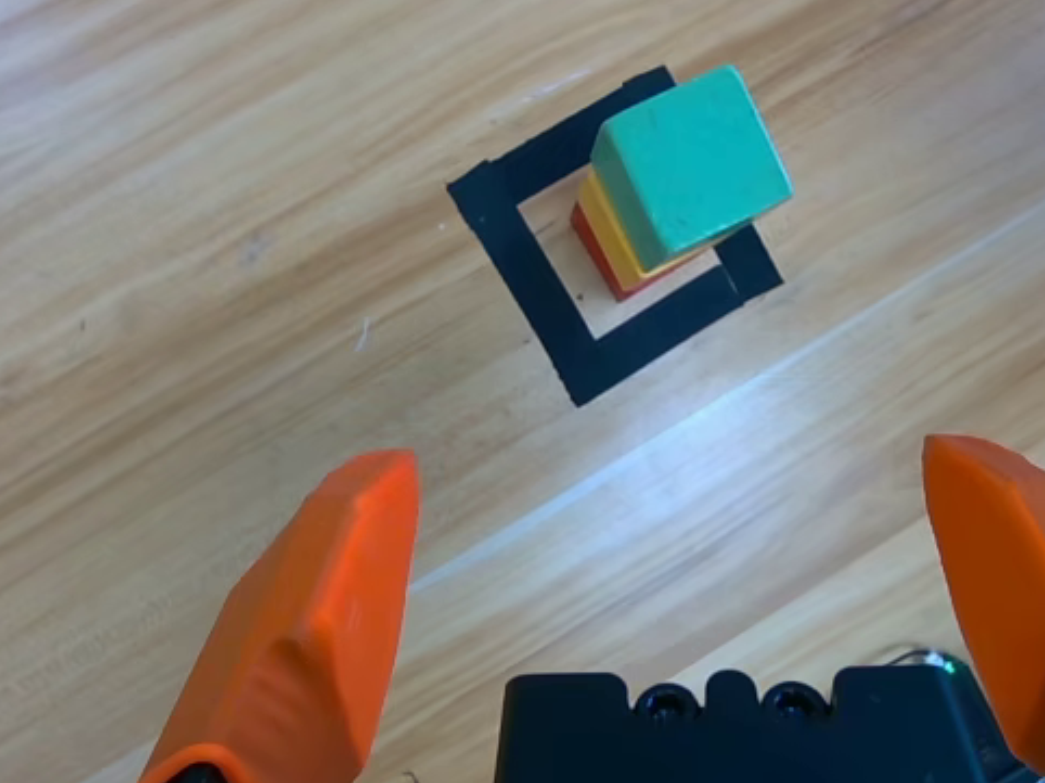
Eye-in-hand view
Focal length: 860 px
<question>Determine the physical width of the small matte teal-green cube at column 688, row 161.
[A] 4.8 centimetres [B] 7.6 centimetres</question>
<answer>A</answer>
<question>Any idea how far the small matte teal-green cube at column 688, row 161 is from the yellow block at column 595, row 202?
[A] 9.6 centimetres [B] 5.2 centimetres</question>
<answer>B</answer>
